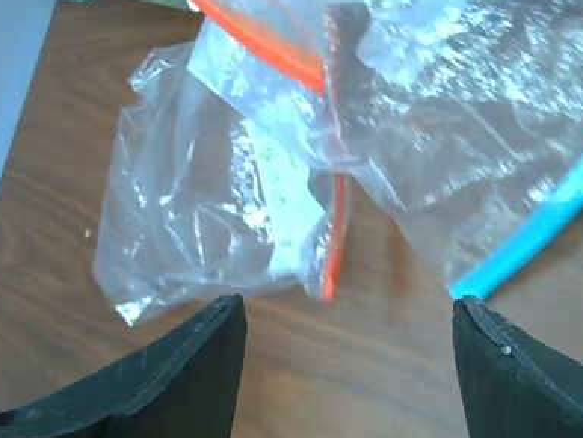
How far from pixel <348, 221> is pixel <394, 304>? The real-world distance between pixel <394, 304> and pixel <348, 221> is approximately 6 cm.
Camera distance of pixel <136, 358>? Seen from the camera, pixel <136, 358> lies at a depth of 10 cm.
Depth of pixel <470, 375> from the viewer? The depth of pixel <470, 375> is 12 cm.
